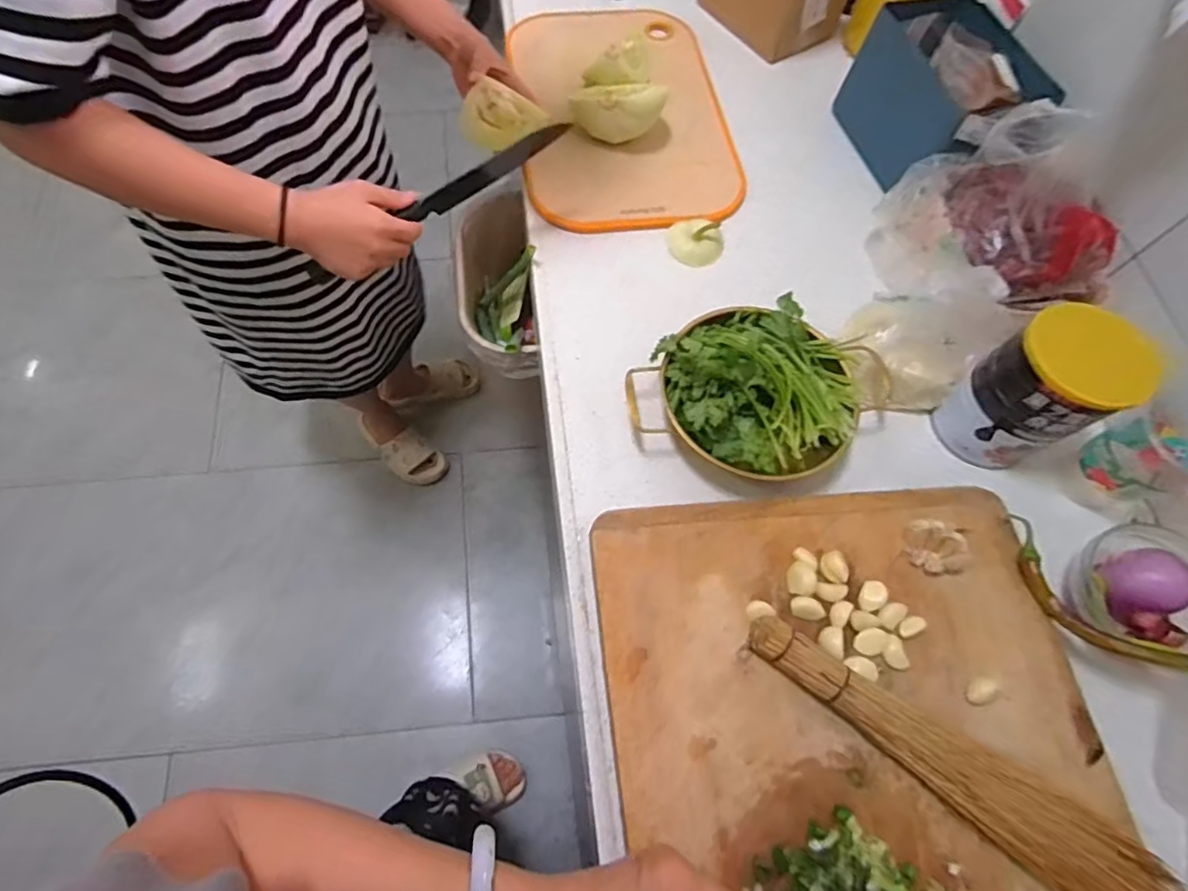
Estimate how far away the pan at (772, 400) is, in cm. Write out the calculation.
Edge pixels: (627, 374), (888, 374)
Actual size ~ 26.0 cm
Apparent size = 888 - 627 = 261 px
Focal length ~ 610 px
Depth = focal length * actual size / apparent size = 610 * 26.0 / 261 = 60.8 cm
